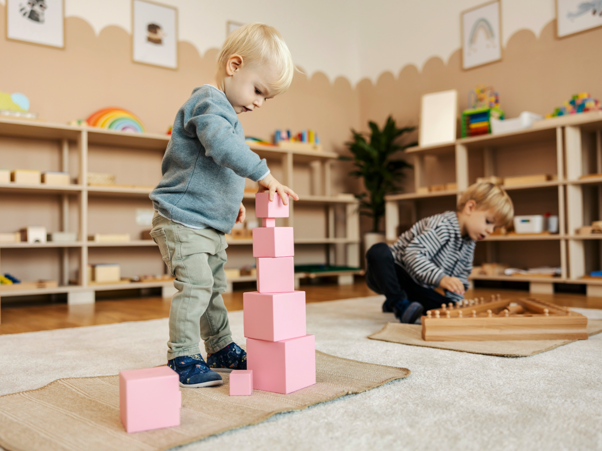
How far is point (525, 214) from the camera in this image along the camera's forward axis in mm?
3603

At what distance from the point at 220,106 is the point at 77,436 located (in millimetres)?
733

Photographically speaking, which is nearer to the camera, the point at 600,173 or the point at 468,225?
the point at 468,225

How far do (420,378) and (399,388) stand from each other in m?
0.10

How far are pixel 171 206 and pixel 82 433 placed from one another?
0.53m

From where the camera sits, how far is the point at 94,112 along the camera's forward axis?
11.5ft

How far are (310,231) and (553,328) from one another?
305 centimetres

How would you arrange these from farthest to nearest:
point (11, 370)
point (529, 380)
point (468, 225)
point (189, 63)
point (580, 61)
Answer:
point (189, 63) → point (580, 61) → point (468, 225) → point (11, 370) → point (529, 380)

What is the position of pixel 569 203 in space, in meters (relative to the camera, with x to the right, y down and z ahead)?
(1.65, -0.14, 3.04)

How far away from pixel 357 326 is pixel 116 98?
2.63 metres

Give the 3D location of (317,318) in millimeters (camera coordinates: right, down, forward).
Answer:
(70, 402, 2146)

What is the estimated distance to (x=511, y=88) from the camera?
12.1 feet

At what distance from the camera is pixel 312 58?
4.62 m

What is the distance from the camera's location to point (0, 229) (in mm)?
3184

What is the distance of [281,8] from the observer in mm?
4453

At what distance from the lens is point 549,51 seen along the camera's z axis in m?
3.50

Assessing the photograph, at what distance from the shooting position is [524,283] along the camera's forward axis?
355 cm

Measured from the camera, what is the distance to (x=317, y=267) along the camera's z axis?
160 inches

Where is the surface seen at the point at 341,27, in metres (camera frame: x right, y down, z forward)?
(0.39, -1.93, 4.86)

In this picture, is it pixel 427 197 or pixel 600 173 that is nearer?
pixel 600 173

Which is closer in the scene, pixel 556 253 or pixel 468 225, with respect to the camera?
pixel 468 225

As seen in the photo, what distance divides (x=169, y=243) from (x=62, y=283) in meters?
2.53

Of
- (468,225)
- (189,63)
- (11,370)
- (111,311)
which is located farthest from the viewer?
(189,63)
